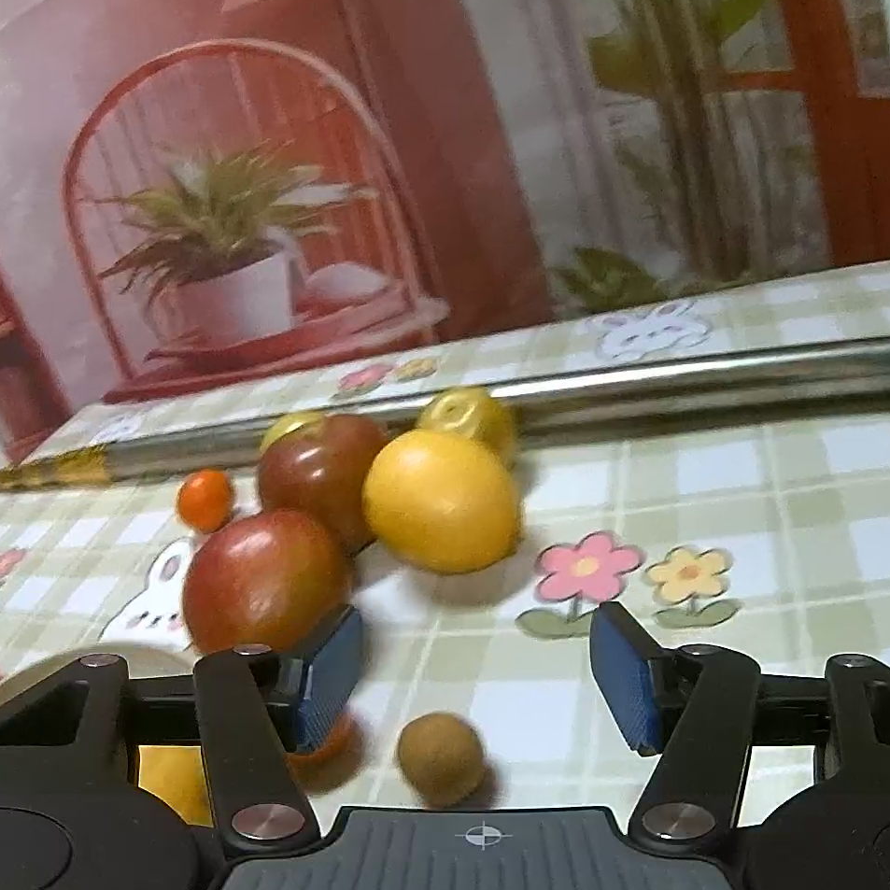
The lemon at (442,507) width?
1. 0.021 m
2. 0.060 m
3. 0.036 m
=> 2. 0.060 m
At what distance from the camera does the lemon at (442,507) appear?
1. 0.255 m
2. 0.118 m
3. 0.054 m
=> 1. 0.255 m
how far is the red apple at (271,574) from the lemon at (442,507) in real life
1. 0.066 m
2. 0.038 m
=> 1. 0.066 m
